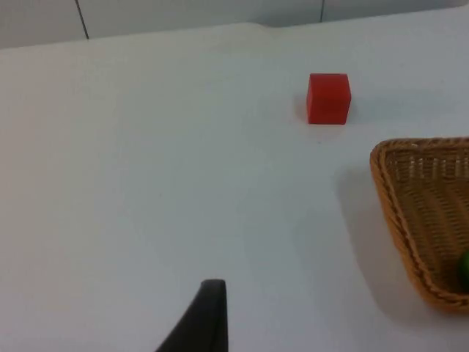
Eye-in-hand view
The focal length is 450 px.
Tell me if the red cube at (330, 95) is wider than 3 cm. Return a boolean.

True

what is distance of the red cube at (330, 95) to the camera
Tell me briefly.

The red cube at (330, 95) has a depth from the camera of 569 mm.

